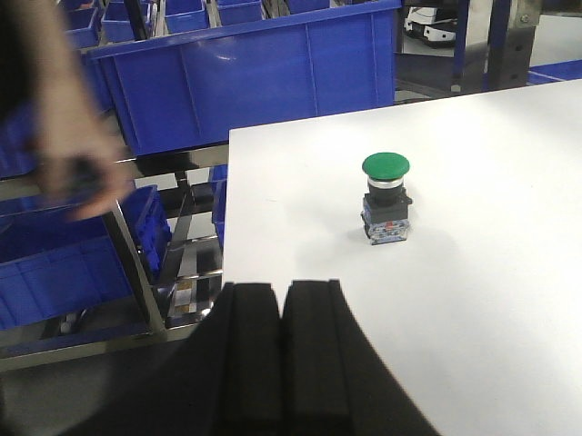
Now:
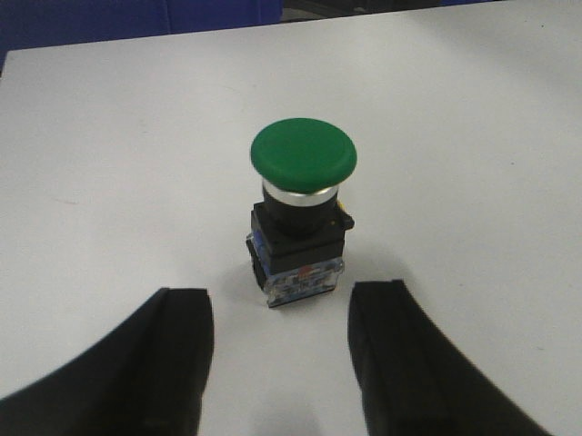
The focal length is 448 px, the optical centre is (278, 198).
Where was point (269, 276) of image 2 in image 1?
[371, 225]
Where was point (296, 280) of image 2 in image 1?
[384, 229]
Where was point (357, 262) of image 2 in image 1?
[421, 229]
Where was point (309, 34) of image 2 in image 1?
[409, 112]
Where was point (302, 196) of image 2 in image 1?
[384, 183]
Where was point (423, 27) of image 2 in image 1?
[493, 103]
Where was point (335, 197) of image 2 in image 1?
[401, 185]
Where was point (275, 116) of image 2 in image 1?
hidden
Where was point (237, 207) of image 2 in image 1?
[357, 204]
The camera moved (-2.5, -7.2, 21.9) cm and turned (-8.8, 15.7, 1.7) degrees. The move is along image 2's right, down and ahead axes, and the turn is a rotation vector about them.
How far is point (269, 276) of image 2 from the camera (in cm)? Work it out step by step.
Same point in image 1: (371, 225)
Lens distortion: small
Corrected for the turn = (371, 225) rotated by (8.8, -15.7, -1.7) degrees = (246, 155)
Shift in y = 155 − 276 = -121 px
Pixels from centre = 155 − 198 = -43 px
Depth = (focal length × move down − pixels from centre × move ahead) ÷ shift = (448 × (-7.2) − (-43) × 21.9) ÷ (-121) = (-3225.6 − (-941.7)) ÷ (-121) = -2283.9 ÷ (-121) = 18.9 cm
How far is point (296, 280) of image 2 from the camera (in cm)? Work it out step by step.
Same point in image 1: (384, 229)
Lens distortion: small
Corrected for the turn = (384, 229) rotated by (8.8, -15.7, -1.7) degrees = (259, 158)
Shift in y = 158 − 280 = -122 px
Pixels from centre = 158 − 198 = -40 px
Depth = (focal length × move down − pixels from centre × move ahead) ÷ shift = (448 × (-7.2) − (-40) × 21.9) ÷ (-122) = (-3225.6 − (-876)) ÷ (-122) = -2349.6 ÷ (-122) = 19.3 cm
